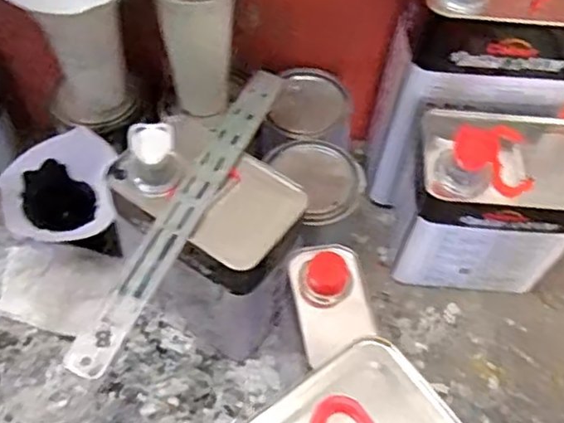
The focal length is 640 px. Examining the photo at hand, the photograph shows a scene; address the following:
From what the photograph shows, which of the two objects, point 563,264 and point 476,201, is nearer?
point 476,201

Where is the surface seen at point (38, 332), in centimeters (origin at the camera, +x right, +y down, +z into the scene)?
(-25.6, 12.7, 68.4)

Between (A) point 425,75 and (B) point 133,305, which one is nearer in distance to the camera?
(B) point 133,305

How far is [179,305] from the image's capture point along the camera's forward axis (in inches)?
27.12

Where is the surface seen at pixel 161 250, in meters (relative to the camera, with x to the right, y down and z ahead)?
(-0.098, 0.031, 0.525)

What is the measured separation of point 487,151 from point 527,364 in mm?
264

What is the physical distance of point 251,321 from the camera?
0.673m

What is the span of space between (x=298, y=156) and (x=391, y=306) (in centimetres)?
20.1

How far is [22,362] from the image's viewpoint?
0.651m

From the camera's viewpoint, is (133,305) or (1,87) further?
(1,87)

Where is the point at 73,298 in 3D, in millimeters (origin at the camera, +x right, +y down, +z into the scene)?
(-220, 91, 684)

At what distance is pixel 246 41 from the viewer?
75.8cm

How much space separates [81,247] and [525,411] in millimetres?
487

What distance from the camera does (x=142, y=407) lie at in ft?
2.090

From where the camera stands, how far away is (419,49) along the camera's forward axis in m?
0.609

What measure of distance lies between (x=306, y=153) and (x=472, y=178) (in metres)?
0.166

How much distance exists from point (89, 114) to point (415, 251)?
0.365 meters

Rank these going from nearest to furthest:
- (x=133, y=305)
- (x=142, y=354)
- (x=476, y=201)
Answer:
(x=133, y=305), (x=476, y=201), (x=142, y=354)

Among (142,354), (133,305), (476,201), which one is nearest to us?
(133,305)

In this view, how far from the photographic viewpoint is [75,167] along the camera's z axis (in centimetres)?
68.5

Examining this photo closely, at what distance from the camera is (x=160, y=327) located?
0.687 m

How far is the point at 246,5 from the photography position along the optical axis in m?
0.734

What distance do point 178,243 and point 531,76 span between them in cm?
37.4
